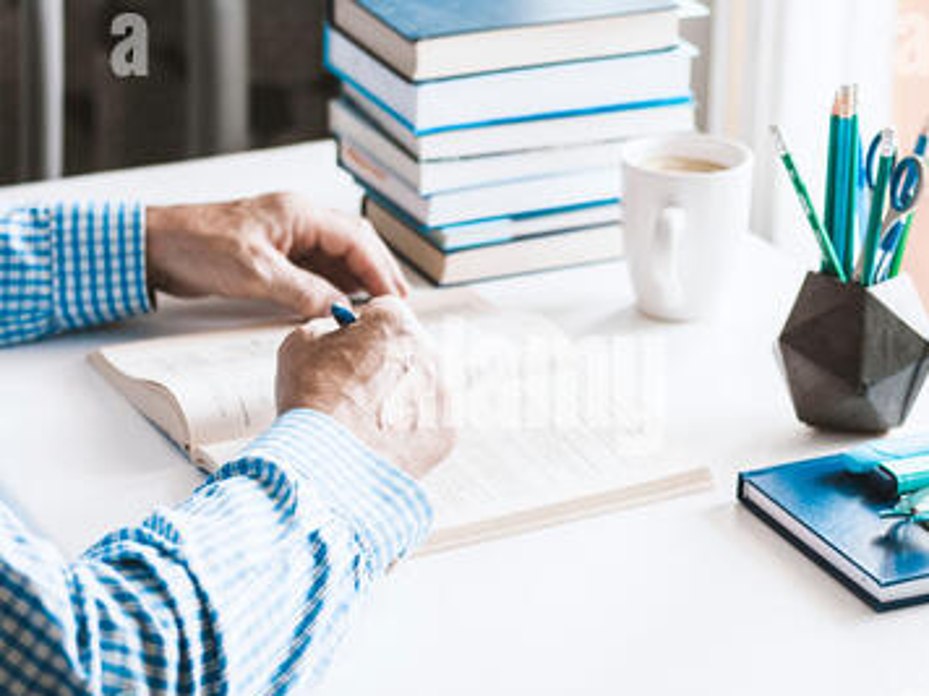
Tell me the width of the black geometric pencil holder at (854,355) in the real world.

Around 88 millimetres

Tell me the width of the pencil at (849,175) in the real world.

Around 7 millimetres

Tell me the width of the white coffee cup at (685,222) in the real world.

Around 71 millimetres

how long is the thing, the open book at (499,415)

Around 325 millimetres

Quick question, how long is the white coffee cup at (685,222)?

Around 107 millimetres

